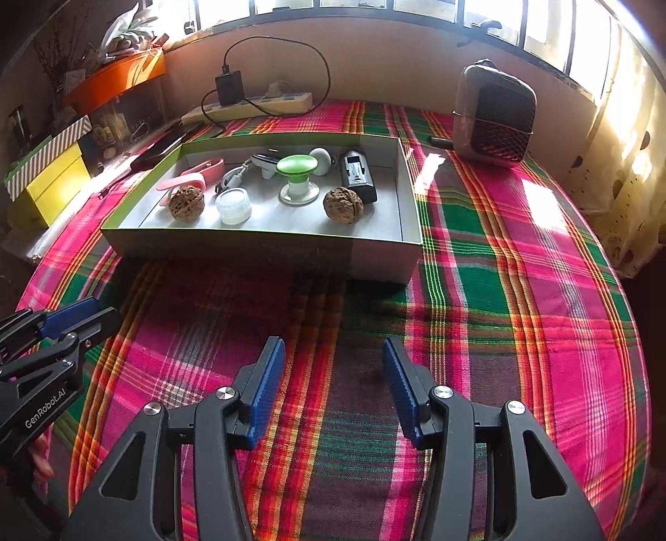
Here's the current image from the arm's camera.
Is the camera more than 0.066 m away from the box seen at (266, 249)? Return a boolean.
True
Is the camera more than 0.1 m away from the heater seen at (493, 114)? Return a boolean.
True
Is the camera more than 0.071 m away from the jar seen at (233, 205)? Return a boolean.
True
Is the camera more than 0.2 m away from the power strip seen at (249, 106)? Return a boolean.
True
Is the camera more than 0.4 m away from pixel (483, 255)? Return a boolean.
False
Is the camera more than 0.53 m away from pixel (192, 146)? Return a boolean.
False
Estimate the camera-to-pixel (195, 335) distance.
Approximately 0.134 m
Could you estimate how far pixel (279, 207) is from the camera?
Approximately 0.199 m
